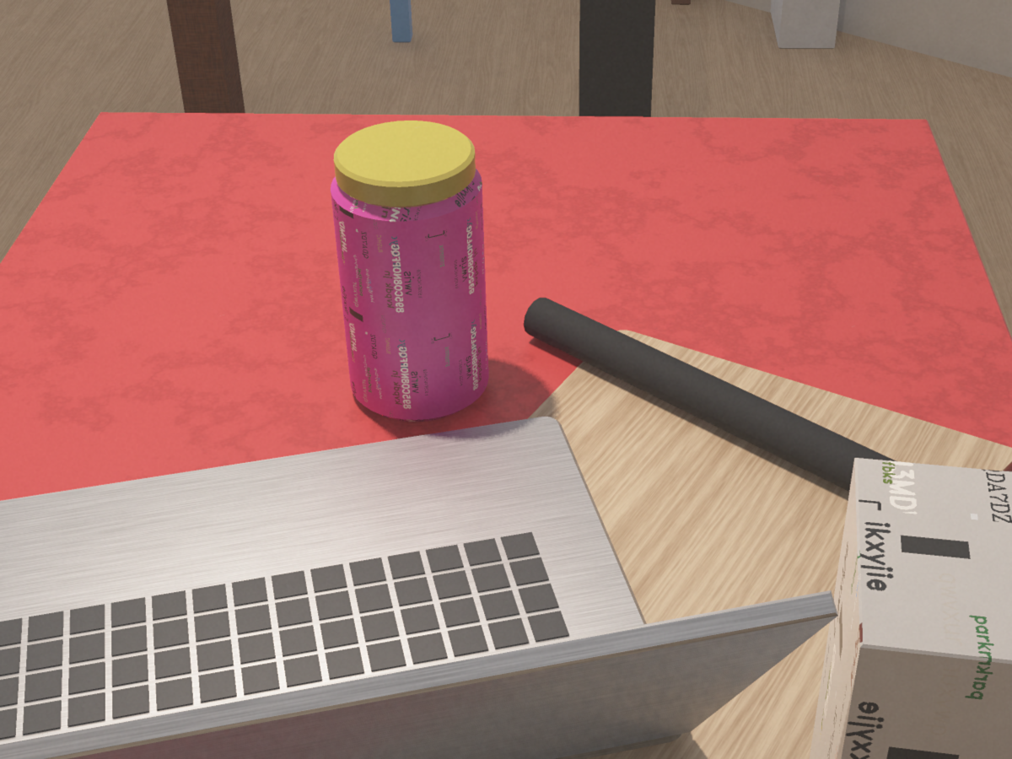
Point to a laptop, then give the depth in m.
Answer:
(354,605), 0.692 m

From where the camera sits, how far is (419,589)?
69.8 centimetres

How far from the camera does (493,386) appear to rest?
0.854 m

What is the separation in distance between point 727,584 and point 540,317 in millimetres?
227

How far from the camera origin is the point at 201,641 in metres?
0.675

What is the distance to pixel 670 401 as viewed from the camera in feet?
2.703

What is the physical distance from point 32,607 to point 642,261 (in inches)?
17.88

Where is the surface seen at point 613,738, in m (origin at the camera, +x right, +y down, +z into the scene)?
(0.044, 0.147, 0.600)

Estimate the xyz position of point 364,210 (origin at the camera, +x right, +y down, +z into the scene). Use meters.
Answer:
(-0.073, -0.087, 0.751)

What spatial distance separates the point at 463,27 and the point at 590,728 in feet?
10.947

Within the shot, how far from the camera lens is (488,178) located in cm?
106.4

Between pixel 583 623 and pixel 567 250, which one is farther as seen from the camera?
pixel 567 250

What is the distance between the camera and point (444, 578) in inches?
27.72

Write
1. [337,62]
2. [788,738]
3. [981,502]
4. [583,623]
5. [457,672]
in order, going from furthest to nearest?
[337,62]
[583,623]
[788,738]
[981,502]
[457,672]

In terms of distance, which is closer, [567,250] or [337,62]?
[567,250]

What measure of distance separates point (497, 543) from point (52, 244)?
0.445 m

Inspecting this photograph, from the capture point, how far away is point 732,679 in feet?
1.697

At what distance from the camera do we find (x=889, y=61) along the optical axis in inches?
137.81
